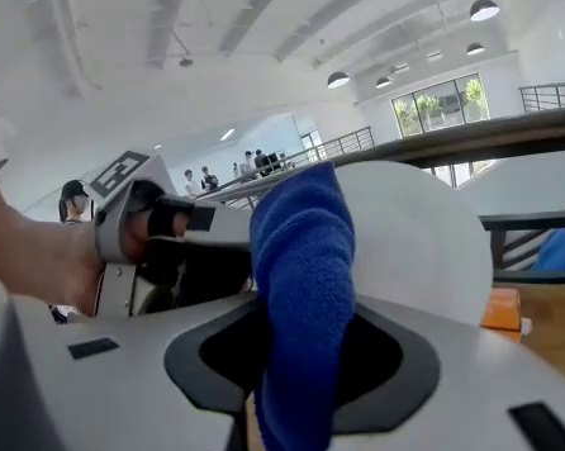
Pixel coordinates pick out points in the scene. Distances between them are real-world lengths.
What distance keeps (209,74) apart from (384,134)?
6.53 m

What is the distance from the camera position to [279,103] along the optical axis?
4.34 metres

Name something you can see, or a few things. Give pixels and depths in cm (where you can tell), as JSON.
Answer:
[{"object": "plate", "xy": [436, 246]}, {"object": "cloth", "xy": [302, 321], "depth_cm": 7.7}]

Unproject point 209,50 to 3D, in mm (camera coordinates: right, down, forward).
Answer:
(-1631, -3502, 2898)

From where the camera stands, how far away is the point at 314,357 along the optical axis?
7.7cm

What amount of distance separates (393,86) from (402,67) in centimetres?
78.0

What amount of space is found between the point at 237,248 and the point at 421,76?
7.52m

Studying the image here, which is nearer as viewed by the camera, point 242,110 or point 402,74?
point 242,110

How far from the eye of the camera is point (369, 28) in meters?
2.88

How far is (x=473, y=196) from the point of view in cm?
122.7

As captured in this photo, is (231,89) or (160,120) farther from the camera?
(231,89)

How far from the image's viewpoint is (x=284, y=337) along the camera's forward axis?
0.268 ft

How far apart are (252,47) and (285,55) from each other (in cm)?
90.0

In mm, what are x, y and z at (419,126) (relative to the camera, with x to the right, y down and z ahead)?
(5094, -3629, 5430)

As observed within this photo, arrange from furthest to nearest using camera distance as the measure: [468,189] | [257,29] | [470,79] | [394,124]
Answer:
[394,124]
[470,79]
[257,29]
[468,189]

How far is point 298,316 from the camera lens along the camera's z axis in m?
0.08

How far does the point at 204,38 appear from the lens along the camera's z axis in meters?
2.49

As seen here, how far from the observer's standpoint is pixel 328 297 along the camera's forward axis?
7.3 centimetres
